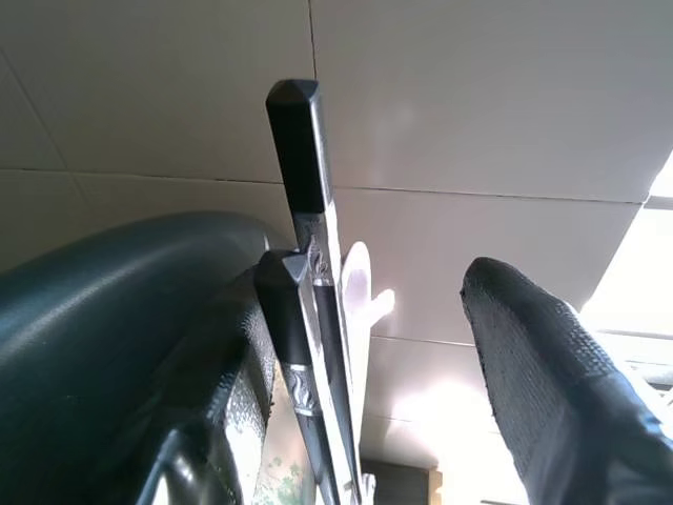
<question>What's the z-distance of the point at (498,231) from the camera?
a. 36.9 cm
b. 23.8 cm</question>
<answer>a</answer>
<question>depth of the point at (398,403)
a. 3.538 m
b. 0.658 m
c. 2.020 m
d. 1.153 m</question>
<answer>b</answer>
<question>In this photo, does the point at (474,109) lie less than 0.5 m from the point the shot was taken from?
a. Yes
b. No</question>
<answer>a</answer>
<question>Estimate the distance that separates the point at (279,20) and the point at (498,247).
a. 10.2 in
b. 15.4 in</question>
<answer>a</answer>
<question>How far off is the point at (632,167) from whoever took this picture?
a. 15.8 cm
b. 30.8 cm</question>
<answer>b</answer>
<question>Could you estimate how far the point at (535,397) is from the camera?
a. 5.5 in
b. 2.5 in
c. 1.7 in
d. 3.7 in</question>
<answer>b</answer>
